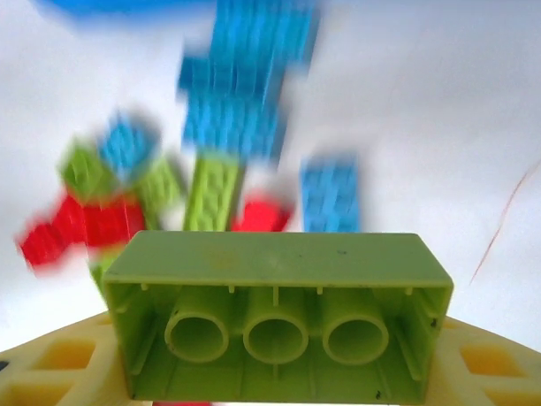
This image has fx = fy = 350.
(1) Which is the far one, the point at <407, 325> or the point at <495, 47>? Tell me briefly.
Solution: the point at <495, 47>
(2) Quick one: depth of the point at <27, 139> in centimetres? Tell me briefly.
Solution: Somewhere near 29.7 cm.
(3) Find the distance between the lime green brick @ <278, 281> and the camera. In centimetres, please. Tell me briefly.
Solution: That's 6.0 cm.
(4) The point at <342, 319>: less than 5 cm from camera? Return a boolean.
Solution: False
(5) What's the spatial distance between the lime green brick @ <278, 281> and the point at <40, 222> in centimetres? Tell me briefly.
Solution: About 27.1 cm apart.
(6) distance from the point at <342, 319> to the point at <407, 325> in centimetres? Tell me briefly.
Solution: Roughly 1.8 cm in a straight line.
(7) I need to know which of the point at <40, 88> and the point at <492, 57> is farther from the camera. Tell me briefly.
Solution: It's the point at <40, 88>.
